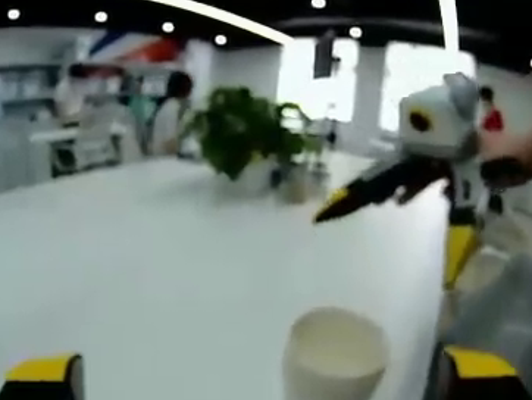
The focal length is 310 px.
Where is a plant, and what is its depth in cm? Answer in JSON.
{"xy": [238, 130], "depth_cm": 74.0}
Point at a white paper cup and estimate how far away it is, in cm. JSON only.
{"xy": [335, 347], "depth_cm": 19.7}
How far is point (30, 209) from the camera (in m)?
0.683
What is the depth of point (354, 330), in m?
0.215
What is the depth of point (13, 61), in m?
3.167
